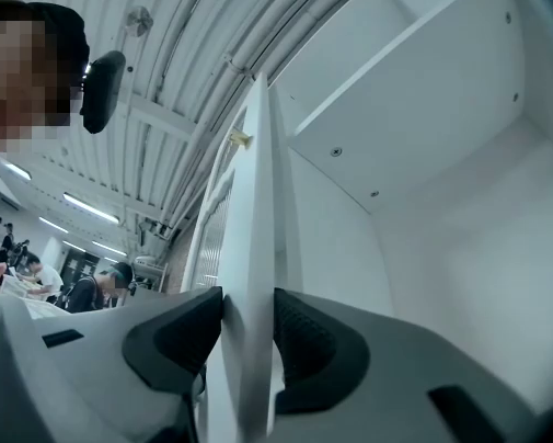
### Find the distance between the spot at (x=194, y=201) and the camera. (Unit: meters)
1.74 meters

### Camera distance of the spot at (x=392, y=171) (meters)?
0.24 meters

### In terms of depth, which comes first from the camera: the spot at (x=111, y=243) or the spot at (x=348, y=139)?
the spot at (x=348, y=139)

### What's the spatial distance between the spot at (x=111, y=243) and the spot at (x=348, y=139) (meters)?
5.76 meters

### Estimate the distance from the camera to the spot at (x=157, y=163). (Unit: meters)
1.72 meters

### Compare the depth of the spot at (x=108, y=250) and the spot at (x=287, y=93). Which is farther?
the spot at (x=108, y=250)

